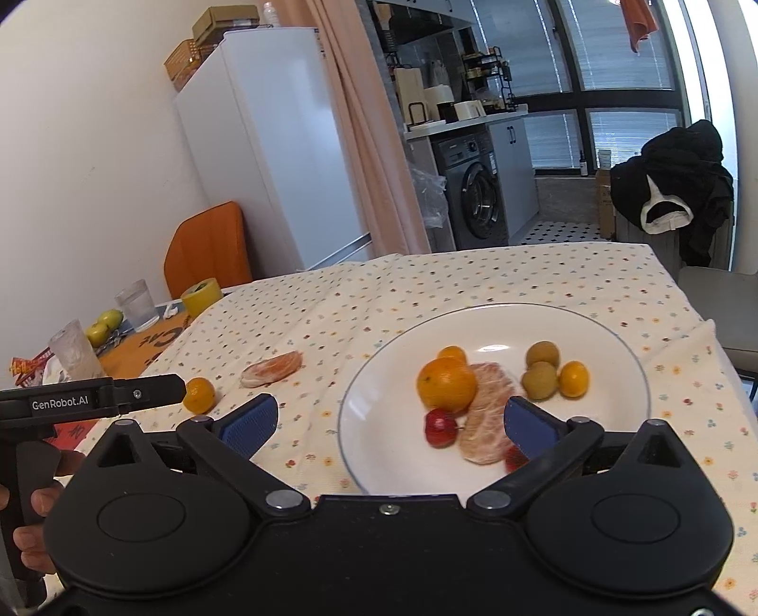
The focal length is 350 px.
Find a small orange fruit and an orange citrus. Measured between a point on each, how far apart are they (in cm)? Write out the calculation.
Small orange fruit: at (446, 384), depth ~ 23.4 cm
Orange citrus: at (574, 375), depth ~ 21.8 cm
Difference in the image plane ~ 9.0 cm
Depth difference = 23.4 - 21.8 = 1.6 cm
Distance = sqrt(difference in the image plane**2 + depth difference**2) = sqrt(9.0**2 + 1.6**2) = 9.1 cm
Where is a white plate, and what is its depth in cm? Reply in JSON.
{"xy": [388, 456], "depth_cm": 22.2}
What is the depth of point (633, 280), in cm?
33.1
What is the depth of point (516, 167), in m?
2.179
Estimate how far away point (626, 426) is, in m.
0.166
